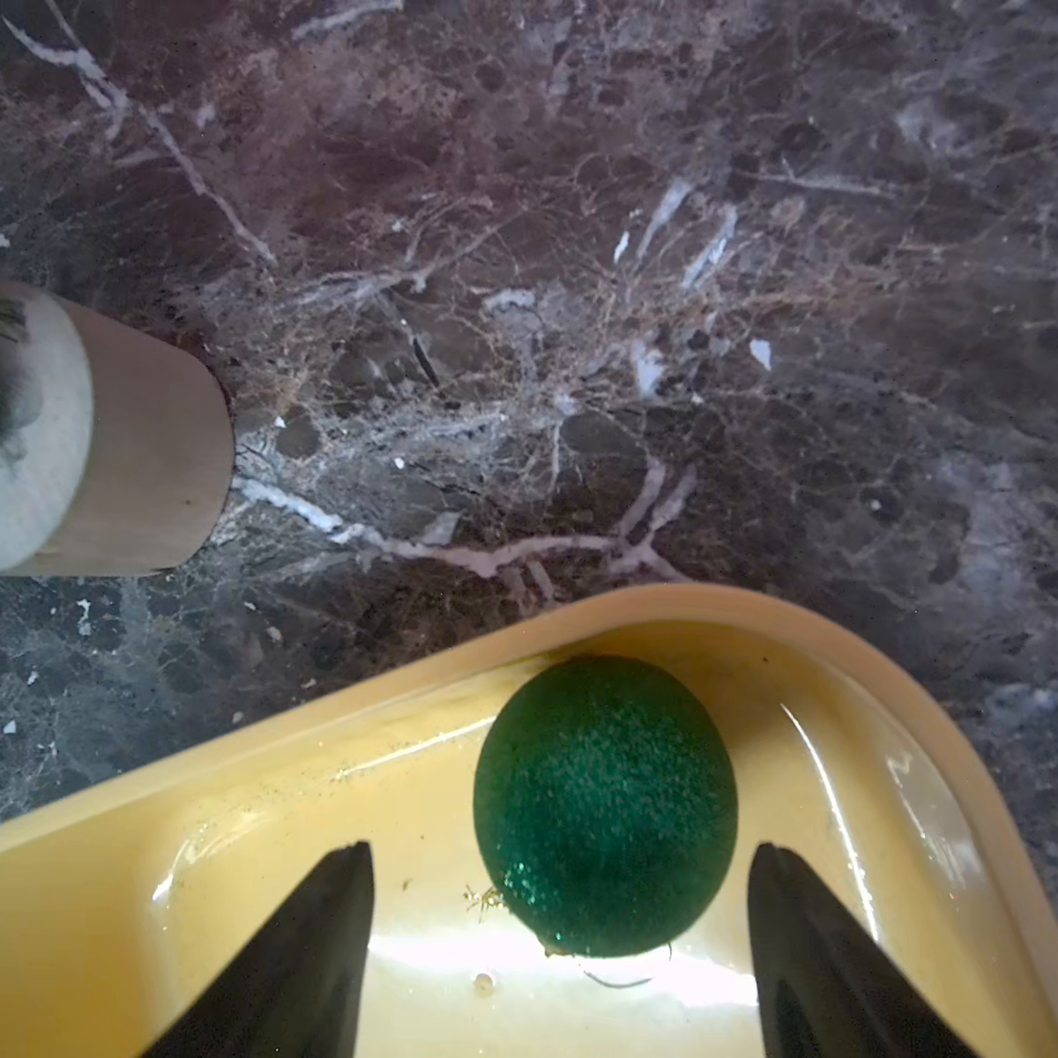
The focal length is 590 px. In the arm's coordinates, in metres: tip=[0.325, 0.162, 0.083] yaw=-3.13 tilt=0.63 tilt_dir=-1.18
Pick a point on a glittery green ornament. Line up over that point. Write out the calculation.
Glittery green ornament: at (607, 802)
Where the gripper would land: (578, 851)
Offset right in the picture ≈ 0.005 m
Offset up in the picture ≈ 0.008 m
Picture right, in the arm's axes = (cos(yaw), sin(yaw)) = (cos(-3.13), sin(-3.13)) = (-1.000, -0.012)
Picture up, in the arm's axes = (-sin(yaw), cos(yaw)) = (0.012, -1.000)
Move = offset right · picture right + offset up · picture up = 0.005 · (-1.000, -0.012) + 0.008 · (0.012, -1.000) = (-0.005, -0.008) m
Goal = tip + move = (0.325, 0.162) + (-0.005, -0.008) = (0.320, 0.154) m
Length of the move = √((-0.005)² + (-0.008)²) = 0.009 m
Lined up before the move (within 0.02 m)? 0.009 < 0.02, so yes
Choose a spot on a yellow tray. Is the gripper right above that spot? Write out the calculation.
Yellow tray: at (72, 923)
Where the gripper would land: (578, 851)
Offset right in the picture ≈ -0.146 m
Offset up in the picture ≈ -0.039 m
Picture right, in the arm's axes = (cos(yaw), sin(yaw)) = (cos(-3.13), sin(-3.13)) = (-1.000, -0.012)
Picture up, in the arm's axes = (-sin(yaw), cos(yaw)) = (0.012, -1.000)
Move = offset right · picture right + offset up · picture up = -0.146 · (-1.000, -0.012) + (-0.039) · (0.012, -1.000) = (0.146, 0.041) m
Goal = tip + move = (0.325, 0.162) + (0.146, 0.041) = (0.471, 0.203) m
Length of the move = √(0.146² + 0.041²) = 0.152 m
Lined up (within 0.02 m)? 0.152 ≥ 0.02, so no
